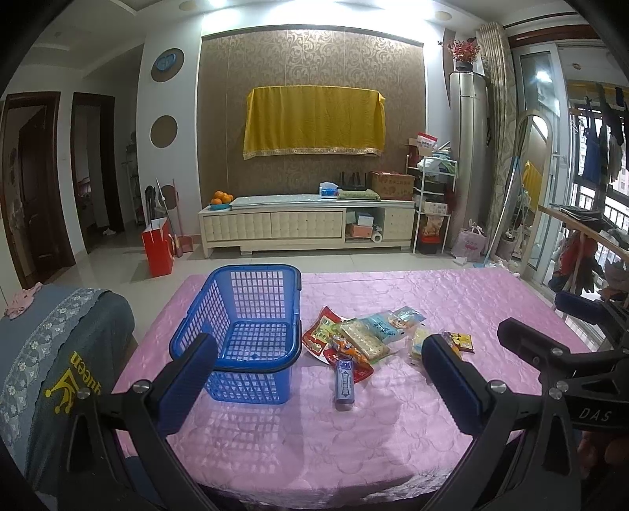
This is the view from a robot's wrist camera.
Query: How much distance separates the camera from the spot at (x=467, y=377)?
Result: 0.07 m
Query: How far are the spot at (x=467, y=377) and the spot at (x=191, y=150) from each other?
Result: 2.32 m
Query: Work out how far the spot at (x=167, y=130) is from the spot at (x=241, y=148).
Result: 0.78 m
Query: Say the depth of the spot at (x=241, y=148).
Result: 1.85 m
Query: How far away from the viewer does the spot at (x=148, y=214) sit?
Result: 1.82 m
